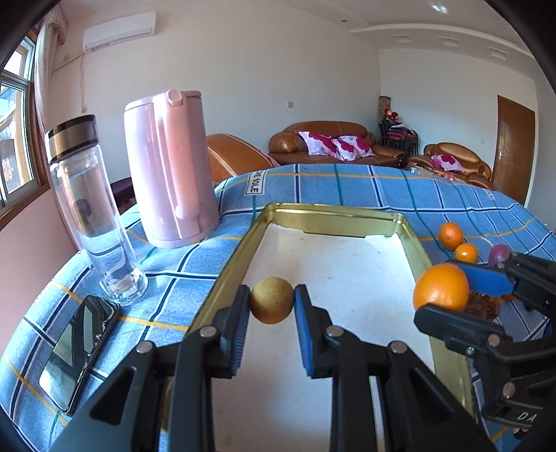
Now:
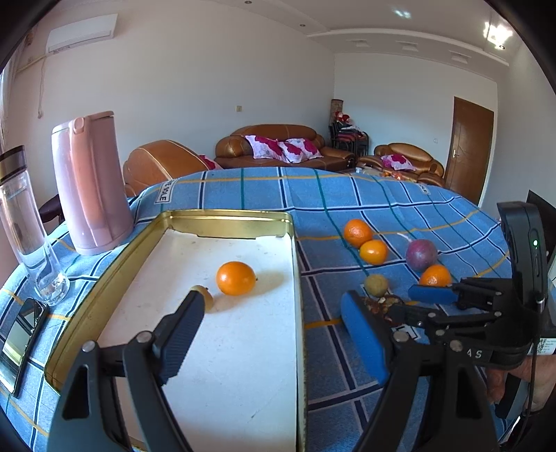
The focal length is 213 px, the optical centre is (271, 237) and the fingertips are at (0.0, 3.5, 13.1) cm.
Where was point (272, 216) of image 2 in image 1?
[383, 215]
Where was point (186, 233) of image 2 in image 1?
[290, 228]
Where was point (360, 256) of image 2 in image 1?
[455, 258]
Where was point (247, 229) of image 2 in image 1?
[356, 227]
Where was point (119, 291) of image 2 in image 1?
[231, 291]
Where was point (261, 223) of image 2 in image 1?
[371, 222]
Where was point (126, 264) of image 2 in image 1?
[240, 259]
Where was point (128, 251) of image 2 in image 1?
[243, 244]
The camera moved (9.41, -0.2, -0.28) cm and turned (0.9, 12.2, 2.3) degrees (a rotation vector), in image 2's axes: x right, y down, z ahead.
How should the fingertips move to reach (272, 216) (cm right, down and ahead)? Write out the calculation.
In image 1: (383, 215)
Lens distortion: too large to triangulate
Depth by eye ≈ 29.0 cm
Right of the camera = (x − centre x) × depth / focal length = (272 − 271) × 29.0 / 213 = 0.1 cm
Down from the camera = (y − centre y) × depth / focal length = (216 − 237) × 29.0 / 213 = -2.9 cm
Offset = (right, down, depth) − fingertips = (0.1, -2.9, 29.0) − (0.0, 3.5, 13.1) = (0.1, -6.4, 15.9) cm
Between the fingers? no
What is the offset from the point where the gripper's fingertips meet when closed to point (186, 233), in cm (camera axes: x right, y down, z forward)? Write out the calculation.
In image 1: (290, 228)
Lens distortion: too large to triangulate
Depth by eye ≈ 31.1 cm
Right of the camera ≈ -13.3 cm
Down from the camera ≈ -0.7 cm
Offset = (right, down, depth) − fingertips = (-13.3, -0.7, 31.1) − (0.0, 3.5, 13.1) = (-13.3, -4.2, 18.0) cm
Between the fingers? no
